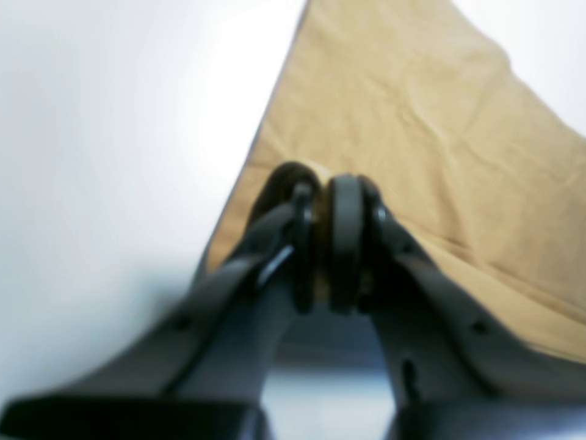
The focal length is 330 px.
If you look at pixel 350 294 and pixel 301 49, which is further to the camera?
pixel 301 49

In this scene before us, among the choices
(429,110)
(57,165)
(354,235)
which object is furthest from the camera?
(429,110)

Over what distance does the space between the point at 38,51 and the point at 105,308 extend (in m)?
0.13

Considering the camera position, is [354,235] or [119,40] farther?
[119,40]

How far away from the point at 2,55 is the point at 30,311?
11.8cm

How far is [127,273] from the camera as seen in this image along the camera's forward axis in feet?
0.58

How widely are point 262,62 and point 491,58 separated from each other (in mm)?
211

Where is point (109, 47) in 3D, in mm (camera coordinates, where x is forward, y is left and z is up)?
(180, 92, 88)

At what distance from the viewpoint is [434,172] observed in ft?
0.77

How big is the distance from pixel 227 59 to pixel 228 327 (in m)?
0.18

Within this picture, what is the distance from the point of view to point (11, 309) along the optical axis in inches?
6.37

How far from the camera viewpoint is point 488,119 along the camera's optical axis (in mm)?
274

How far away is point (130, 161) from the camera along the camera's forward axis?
0.18 m

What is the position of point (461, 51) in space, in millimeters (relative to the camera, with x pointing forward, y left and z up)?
(264, -141, 141)

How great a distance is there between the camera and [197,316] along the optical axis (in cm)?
6.8

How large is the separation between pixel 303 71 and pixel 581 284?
339 mm

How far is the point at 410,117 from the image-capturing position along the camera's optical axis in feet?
0.78

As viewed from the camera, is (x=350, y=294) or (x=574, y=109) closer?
(x=350, y=294)

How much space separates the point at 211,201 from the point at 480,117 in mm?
235

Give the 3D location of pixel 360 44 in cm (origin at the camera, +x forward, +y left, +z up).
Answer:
(23.2, -4.8, 12.5)

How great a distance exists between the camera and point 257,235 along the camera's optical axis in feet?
0.31

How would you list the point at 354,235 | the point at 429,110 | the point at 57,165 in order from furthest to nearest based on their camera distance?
1. the point at 429,110
2. the point at 57,165
3. the point at 354,235

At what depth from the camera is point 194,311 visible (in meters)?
0.07
